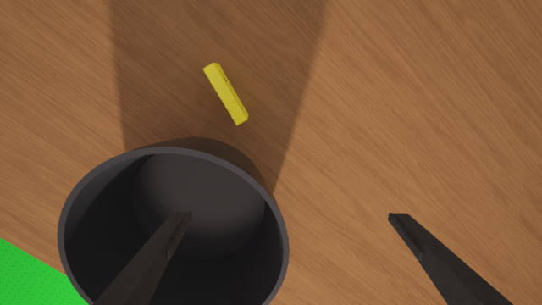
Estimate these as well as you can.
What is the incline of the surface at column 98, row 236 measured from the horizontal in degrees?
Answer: 81
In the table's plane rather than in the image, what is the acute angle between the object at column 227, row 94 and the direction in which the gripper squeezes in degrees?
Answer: 61
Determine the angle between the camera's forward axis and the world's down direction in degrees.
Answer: 17
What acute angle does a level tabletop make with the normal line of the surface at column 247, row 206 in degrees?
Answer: 90
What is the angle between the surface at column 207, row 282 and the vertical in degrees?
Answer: 10
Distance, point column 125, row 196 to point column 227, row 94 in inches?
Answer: 5
